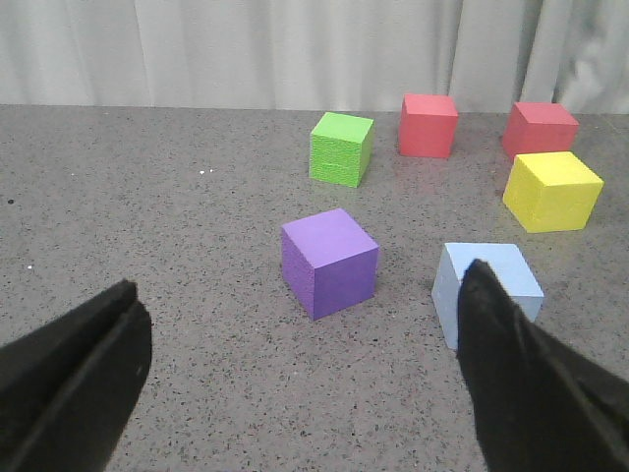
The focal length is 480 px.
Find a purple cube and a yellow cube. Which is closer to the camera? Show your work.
Purple cube: pixel (328, 253), depth ≈ 37.9 cm
Yellow cube: pixel (553, 191), depth ≈ 47.1 cm
Comparison: 37.9 < 47.1
Answer: purple cube
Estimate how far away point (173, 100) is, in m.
0.725
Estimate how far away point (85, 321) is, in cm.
7.9
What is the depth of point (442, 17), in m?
0.661
